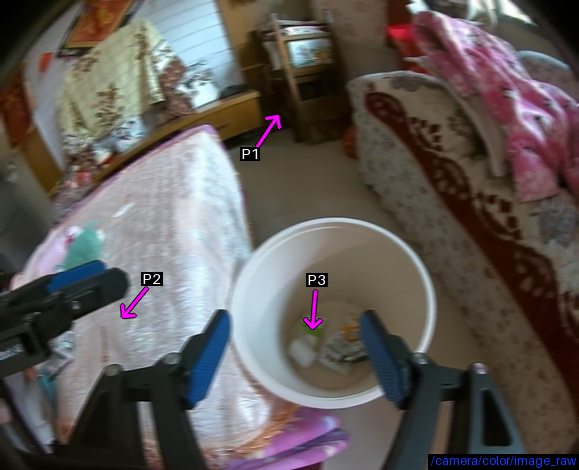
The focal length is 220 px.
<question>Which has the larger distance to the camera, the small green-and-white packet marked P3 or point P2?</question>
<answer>small green-and-white packet marked P3</answer>
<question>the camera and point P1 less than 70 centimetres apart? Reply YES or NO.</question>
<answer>NO</answer>
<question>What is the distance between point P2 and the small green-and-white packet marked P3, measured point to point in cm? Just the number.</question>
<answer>38.5</answer>
